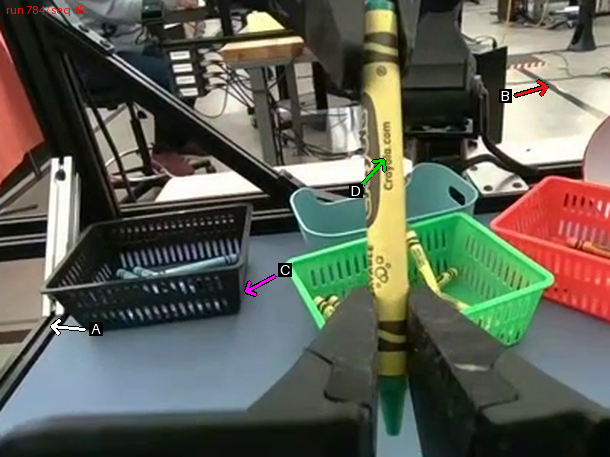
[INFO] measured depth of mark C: 44.3 cm
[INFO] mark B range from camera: 343.7 cm
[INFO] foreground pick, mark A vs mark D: Mark D
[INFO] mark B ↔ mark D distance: 387.8 cm
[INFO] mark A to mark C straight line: 16.5 cm
